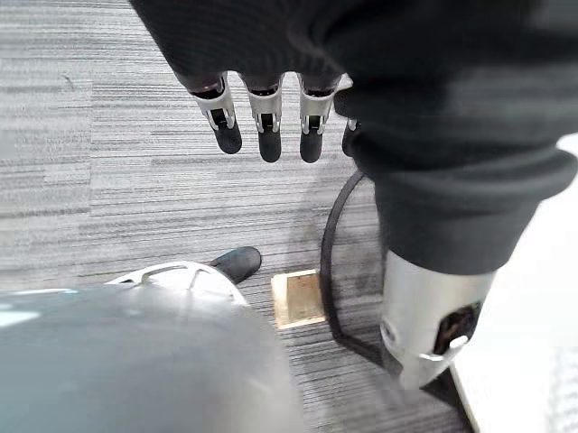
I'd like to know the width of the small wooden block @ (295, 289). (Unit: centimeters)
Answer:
Roughly 9.9 centimeters
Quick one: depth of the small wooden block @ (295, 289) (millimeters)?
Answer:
Roughly 595 millimeters
